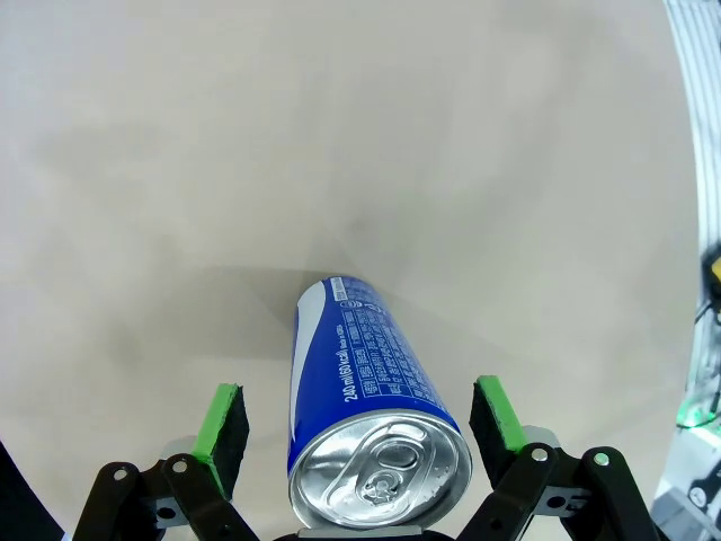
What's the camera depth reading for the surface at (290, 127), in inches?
Around 7.8 inches.

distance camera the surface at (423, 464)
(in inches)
It's about 4.1 inches away.

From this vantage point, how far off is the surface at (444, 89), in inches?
Somewhere near 8.0 inches.

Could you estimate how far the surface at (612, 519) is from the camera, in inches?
About 2.6 inches from the camera.

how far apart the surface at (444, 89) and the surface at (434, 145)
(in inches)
It comes to 1.3 inches.

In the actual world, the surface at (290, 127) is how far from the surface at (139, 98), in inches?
I'd say 3.4 inches.

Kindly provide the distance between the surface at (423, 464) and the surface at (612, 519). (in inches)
Around 2.1 inches, point to point.

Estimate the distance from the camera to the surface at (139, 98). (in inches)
It's about 7.1 inches away.

